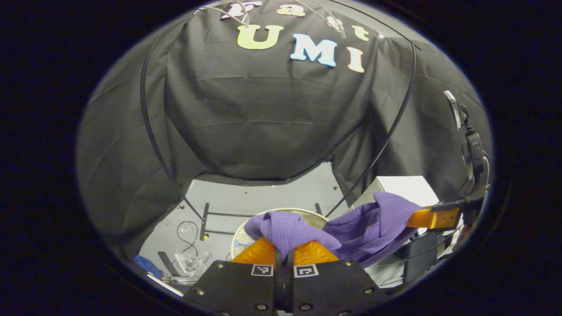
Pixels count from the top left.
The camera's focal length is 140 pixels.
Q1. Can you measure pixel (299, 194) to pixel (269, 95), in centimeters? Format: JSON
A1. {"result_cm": 83.2}

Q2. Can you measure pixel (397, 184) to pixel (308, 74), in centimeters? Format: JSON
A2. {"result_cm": 88.8}

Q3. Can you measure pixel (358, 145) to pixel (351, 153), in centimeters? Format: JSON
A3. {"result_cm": 12.0}

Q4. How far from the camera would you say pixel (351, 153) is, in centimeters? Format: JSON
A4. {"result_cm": 124.0}

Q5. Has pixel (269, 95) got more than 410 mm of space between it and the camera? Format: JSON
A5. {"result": true}

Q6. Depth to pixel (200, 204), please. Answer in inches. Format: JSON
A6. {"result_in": 31.9}

